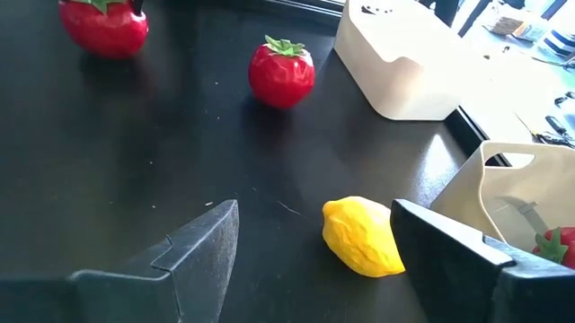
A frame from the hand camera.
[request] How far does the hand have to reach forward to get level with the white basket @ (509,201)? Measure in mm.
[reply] 181 millimetres from the fingertips.
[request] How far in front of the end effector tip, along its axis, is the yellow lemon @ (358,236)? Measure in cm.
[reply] 6.8 centimetres from the fingertips.
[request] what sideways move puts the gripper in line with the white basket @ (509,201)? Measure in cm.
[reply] Should be 22.2 centimetres to the right.
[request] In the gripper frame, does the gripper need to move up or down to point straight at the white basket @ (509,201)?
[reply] For pointing at the white basket @ (509,201), the required vertical shift in the gripper frame is down.
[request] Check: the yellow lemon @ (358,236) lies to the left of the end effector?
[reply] no
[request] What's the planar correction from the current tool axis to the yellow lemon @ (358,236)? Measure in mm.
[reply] Go 32 millimetres to the right and 58 millimetres down.
